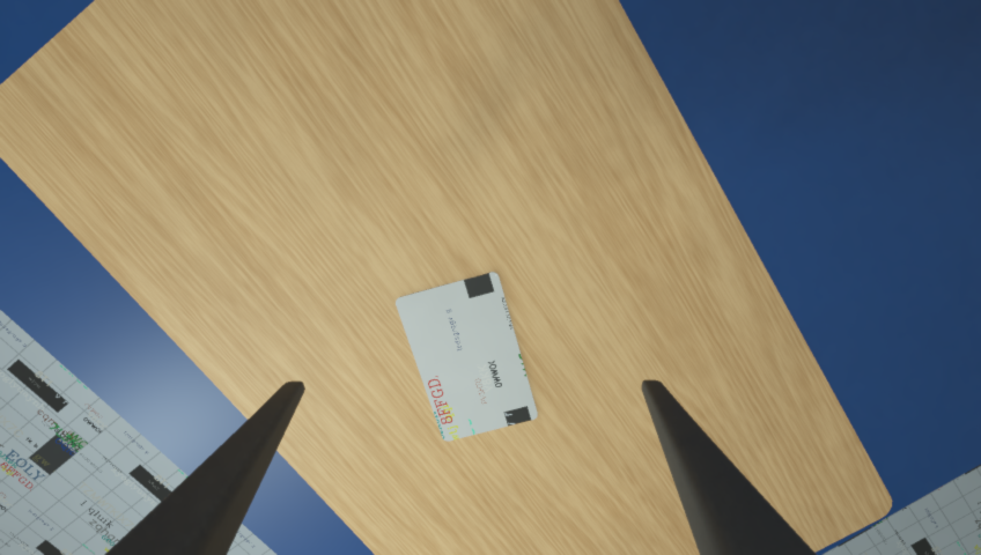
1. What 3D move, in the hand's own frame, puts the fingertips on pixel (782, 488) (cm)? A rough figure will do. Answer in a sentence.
For the jaws to reach pixel (782, 488), they need to travel 17 cm right, 13 cm down and 6 cm forward.
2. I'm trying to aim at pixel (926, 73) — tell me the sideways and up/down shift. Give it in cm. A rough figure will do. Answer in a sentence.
In the plane normal to the approach direction, the tool must move to align with pixel (926, 73) by 20 cm right and 8 cm up.
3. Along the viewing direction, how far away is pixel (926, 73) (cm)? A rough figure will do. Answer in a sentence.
From the viewpoint of this photo, pixel (926, 73) is 21 cm away.
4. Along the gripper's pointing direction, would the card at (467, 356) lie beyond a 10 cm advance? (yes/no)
no
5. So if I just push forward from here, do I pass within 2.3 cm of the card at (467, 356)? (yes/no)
no
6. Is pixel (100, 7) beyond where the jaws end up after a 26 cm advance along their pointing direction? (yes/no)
no
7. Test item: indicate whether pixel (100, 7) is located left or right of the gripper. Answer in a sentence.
With the gripper as reference, pixel (100, 7) sits to the left.
